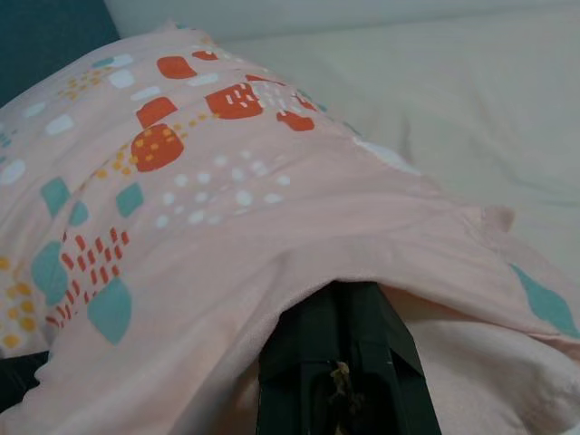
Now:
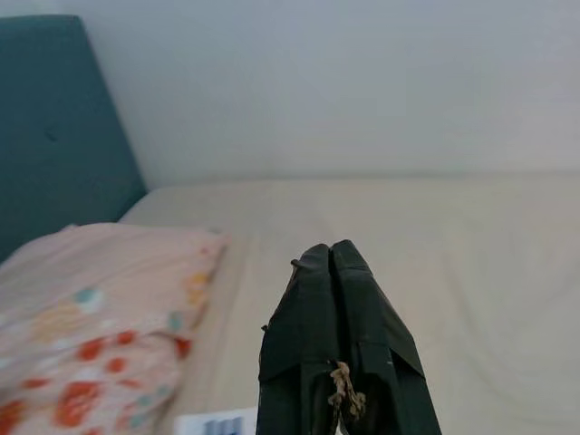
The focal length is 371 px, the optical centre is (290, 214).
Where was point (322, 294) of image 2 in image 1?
on the gripper
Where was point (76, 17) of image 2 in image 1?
out of view
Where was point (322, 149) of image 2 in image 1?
out of view
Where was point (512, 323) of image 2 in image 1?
[540, 118]
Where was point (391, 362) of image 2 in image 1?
on the gripper
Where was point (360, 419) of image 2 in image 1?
on the gripper
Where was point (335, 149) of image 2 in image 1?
out of view
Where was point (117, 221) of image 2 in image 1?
hidden
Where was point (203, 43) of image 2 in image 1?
out of view
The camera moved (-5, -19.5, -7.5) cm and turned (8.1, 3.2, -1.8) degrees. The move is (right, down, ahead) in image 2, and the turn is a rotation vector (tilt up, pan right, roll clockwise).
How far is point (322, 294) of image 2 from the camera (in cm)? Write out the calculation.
In image 1: it moves with the camera, so can't triangulate
Depth by eye ≈ 7.6 cm
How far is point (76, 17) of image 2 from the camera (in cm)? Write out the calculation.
In image 1: out of view, so can't triangulate
Depth by eye ≈ 83.8 cm
